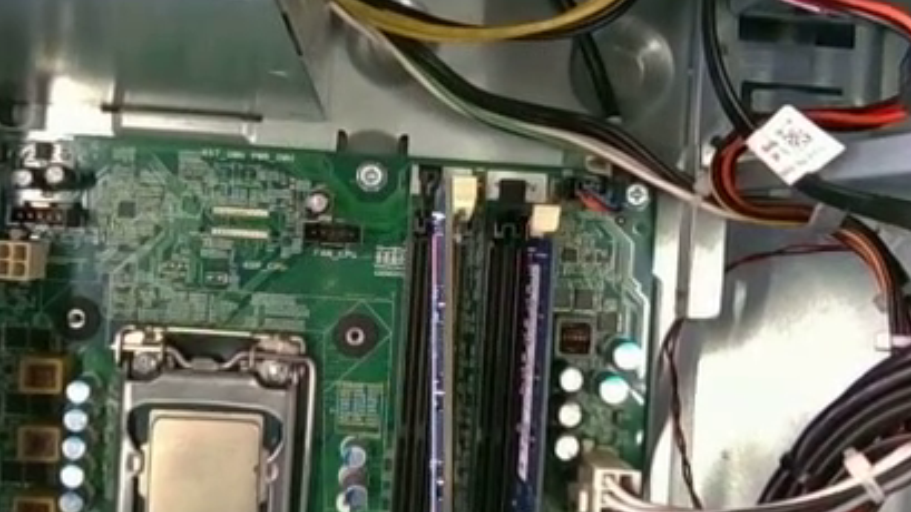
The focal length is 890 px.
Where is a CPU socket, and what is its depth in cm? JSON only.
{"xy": [217, 404], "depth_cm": 23.3}
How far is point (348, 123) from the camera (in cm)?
25.0
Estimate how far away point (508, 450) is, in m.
0.223
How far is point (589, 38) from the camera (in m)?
0.249
